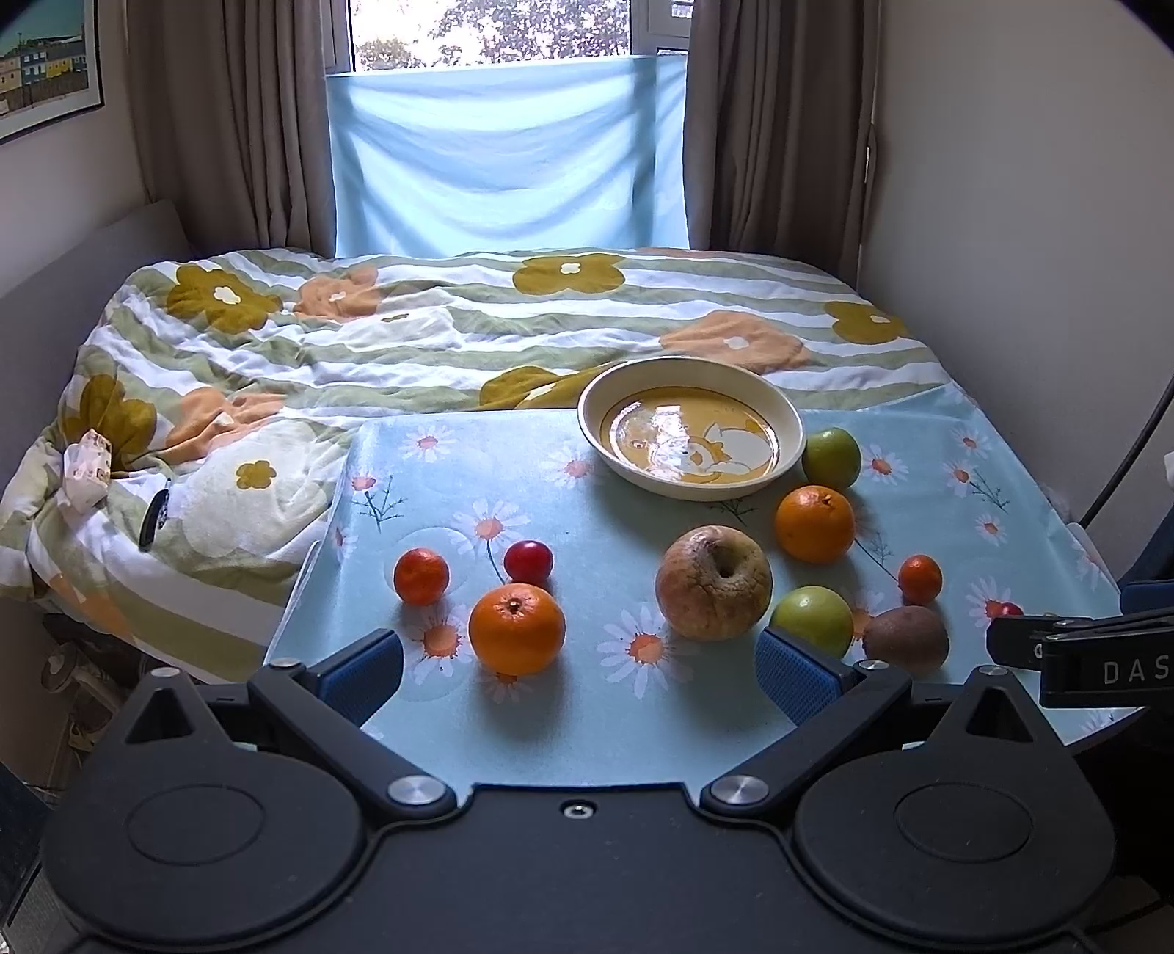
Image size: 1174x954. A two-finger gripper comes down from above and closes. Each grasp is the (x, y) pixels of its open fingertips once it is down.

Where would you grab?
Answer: [[644, 575], [781, 611]]

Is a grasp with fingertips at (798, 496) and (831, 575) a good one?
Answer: Yes

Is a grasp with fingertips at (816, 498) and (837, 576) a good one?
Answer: Yes

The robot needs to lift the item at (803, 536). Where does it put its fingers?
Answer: [[759, 513], [861, 534]]

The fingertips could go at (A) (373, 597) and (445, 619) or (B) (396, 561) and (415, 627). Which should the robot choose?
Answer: B

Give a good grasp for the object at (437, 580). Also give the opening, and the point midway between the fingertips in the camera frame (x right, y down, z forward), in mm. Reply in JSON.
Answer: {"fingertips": [[385, 601], [464, 572]], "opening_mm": 60, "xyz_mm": [-107, 54, 369]}

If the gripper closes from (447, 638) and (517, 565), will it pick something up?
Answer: No

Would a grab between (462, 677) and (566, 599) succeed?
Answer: Yes

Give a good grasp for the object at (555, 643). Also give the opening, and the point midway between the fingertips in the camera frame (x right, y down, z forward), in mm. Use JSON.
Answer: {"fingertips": [[456, 652], [580, 627]], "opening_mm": 78, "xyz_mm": [-37, 81, 330]}

